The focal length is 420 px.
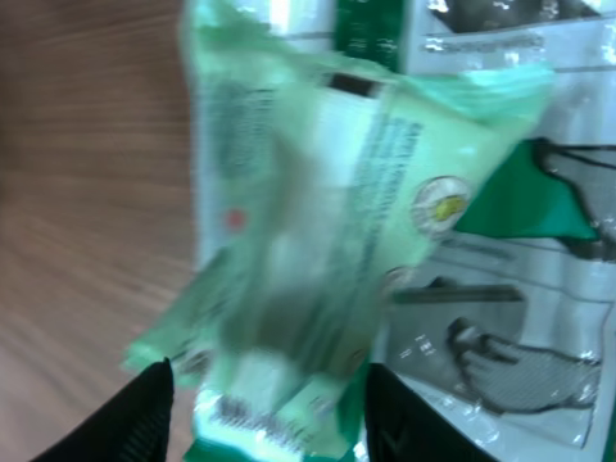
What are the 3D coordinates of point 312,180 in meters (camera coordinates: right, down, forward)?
(0.001, -0.010, 0.086)

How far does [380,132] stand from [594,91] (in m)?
0.04

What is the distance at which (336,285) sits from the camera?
0.293 feet

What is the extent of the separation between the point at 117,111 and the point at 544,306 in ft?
0.56

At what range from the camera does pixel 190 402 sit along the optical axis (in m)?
0.20

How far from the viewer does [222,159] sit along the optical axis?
92mm

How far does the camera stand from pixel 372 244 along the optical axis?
0.09 meters

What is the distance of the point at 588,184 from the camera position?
3.67 inches

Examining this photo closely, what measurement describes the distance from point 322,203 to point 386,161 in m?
0.01

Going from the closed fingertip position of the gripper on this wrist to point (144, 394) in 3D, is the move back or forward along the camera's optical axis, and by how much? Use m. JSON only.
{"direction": "back", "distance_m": 0.022}

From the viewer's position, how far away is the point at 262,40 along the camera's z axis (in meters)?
0.09

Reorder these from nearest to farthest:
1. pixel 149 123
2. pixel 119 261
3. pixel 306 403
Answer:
1. pixel 306 403
2. pixel 149 123
3. pixel 119 261

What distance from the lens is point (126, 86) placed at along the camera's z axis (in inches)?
6.65

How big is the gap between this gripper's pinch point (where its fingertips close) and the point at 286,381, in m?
0.009

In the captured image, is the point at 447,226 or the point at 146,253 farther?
the point at 146,253

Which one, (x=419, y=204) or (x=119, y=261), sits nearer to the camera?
(x=419, y=204)

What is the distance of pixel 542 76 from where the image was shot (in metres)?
0.09

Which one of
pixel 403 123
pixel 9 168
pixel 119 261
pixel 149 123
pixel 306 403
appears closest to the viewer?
pixel 403 123

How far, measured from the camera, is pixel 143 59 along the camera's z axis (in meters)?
0.16

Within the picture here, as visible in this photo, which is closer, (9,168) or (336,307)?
(336,307)

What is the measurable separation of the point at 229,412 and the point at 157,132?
0.12 metres

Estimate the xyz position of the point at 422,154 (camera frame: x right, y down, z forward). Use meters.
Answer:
(0.022, -0.015, 0.082)

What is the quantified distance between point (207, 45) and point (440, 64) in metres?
0.06

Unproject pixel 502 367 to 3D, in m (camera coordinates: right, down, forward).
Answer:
(0.050, 0.036, 0.113)

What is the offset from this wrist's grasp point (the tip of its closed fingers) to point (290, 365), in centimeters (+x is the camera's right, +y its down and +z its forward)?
(0.5, -0.3, 0.4)

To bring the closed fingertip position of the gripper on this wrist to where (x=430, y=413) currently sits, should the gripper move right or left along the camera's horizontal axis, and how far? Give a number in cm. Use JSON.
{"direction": "right", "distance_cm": 3.0}

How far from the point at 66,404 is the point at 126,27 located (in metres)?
0.24
